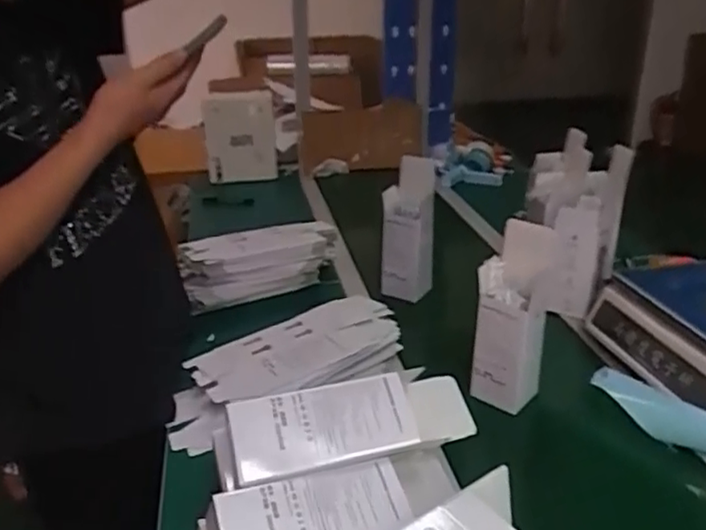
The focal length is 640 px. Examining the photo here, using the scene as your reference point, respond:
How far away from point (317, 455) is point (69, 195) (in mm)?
515

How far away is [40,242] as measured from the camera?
854 mm

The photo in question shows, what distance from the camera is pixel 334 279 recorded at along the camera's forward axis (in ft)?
3.924

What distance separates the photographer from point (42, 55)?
2.516 ft

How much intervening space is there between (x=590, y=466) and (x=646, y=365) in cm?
16.7

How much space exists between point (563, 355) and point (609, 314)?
3.87 inches

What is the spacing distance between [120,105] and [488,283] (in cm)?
49.2

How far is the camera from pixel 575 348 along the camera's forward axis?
1.018 metres

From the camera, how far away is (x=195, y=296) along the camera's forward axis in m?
1.086

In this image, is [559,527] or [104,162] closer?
[104,162]

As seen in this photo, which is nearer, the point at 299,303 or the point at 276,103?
the point at 299,303

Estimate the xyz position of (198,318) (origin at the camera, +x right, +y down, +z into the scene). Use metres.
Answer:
(-0.269, 0.093, 1.119)

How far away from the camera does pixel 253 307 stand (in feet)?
3.798

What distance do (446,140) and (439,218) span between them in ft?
1.952

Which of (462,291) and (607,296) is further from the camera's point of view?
(462,291)

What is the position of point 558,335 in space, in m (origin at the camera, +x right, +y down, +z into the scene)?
(0.332, 0.113, 1.038)

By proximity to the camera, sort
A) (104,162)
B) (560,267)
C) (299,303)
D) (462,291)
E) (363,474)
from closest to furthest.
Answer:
1. (363,474)
2. (104,162)
3. (560,267)
4. (299,303)
5. (462,291)

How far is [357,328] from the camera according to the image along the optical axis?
97.0 cm

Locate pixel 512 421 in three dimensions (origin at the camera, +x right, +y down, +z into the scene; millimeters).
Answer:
(242, 237, 975)

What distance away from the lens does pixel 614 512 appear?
90.5 centimetres

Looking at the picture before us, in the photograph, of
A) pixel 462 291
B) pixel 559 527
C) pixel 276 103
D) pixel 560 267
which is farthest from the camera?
pixel 276 103

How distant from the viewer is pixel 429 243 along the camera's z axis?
1.151 metres

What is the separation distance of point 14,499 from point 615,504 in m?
1.514
